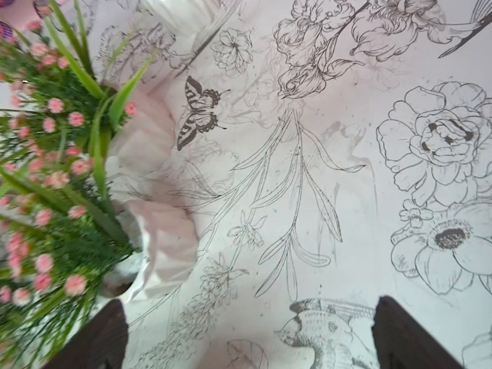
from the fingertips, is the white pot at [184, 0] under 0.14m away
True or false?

False.

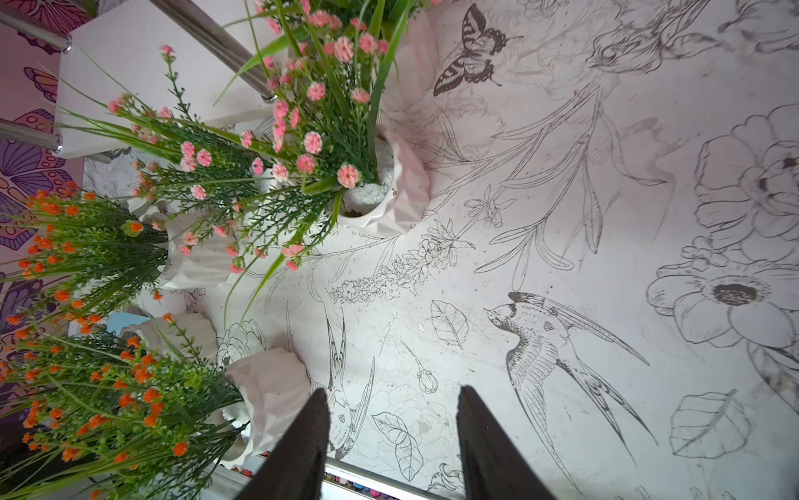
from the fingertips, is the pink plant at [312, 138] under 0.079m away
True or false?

False.

